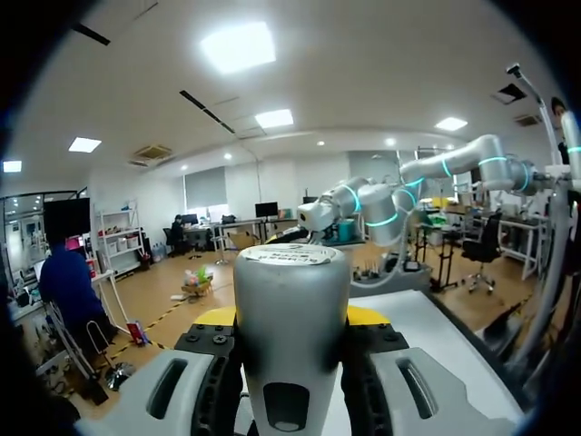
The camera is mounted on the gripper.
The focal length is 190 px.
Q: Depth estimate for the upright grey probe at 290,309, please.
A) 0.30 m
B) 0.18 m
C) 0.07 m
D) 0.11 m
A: C) 0.07 m
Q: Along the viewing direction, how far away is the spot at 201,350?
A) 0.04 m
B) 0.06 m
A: B) 0.06 m
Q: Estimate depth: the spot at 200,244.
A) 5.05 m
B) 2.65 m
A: A) 5.05 m
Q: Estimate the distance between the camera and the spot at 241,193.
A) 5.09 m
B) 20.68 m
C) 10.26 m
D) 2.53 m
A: A) 5.09 m
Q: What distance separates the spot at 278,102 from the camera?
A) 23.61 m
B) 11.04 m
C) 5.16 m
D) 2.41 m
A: D) 2.41 m
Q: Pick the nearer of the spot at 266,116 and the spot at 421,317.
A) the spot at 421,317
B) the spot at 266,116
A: A) the spot at 421,317
